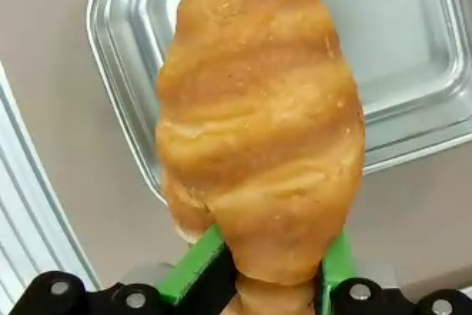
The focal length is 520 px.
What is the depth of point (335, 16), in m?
0.272
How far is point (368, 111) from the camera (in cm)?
27.6
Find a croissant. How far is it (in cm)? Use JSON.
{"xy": [260, 128], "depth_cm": 11.3}
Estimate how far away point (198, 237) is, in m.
0.133
